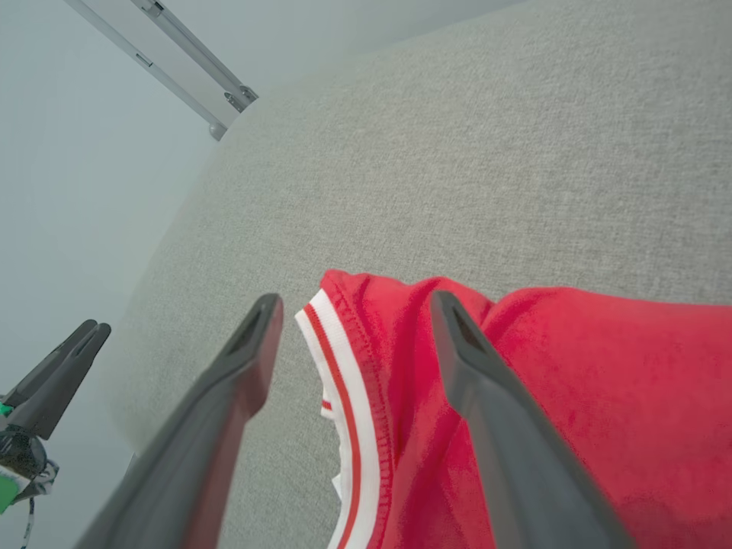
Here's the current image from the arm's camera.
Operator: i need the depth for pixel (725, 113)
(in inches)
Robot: 7.8 in
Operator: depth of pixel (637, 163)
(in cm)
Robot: 21.4 cm
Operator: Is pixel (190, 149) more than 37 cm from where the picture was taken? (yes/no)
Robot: yes
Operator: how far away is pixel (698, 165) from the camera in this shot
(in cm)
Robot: 19.5 cm
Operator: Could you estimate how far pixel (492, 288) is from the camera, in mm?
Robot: 221 mm
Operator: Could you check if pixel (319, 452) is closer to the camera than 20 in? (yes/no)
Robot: yes
